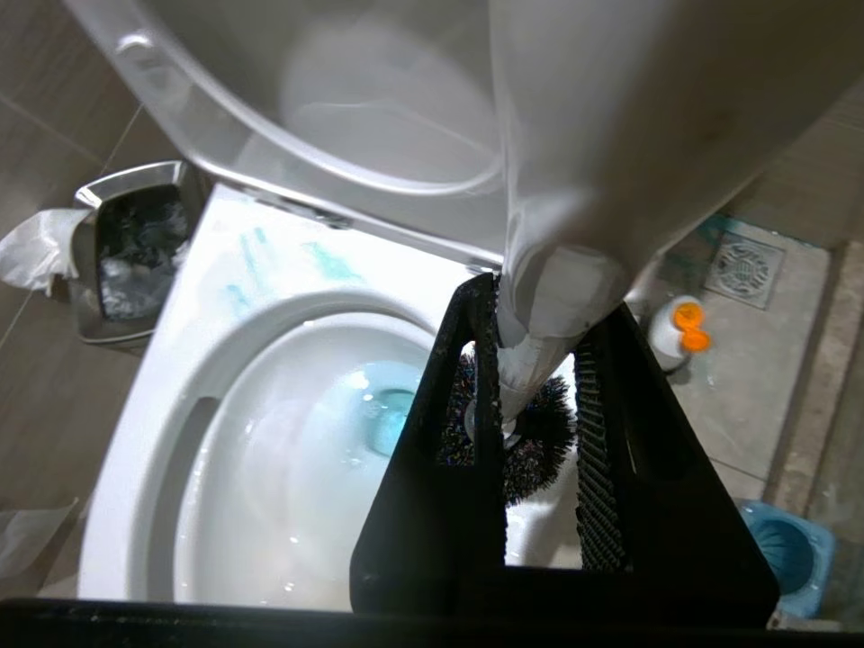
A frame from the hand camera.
Determine whether the floor drain is narrower than 4 cm.
[1] No
[2] Yes
1
Work out how far the floor drain is from the camera's viewpoint.
[1] 88.7 cm
[2] 181.5 cm
1
